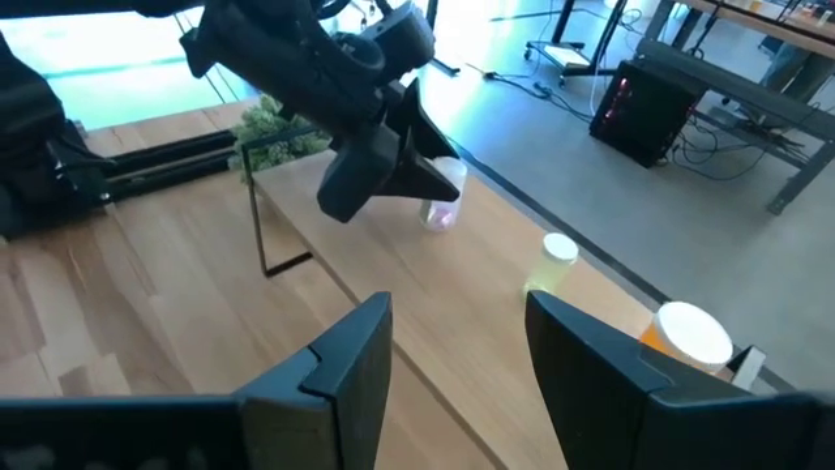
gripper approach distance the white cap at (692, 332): 4.9 inches.
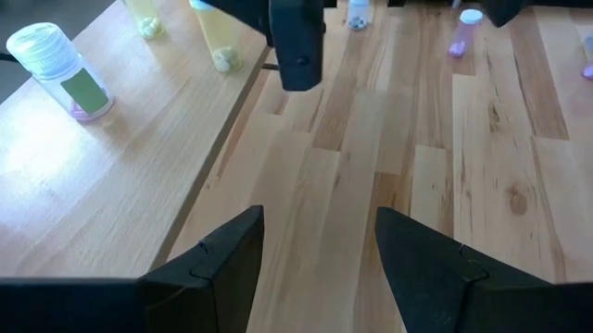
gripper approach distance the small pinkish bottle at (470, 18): 14.1 inches.
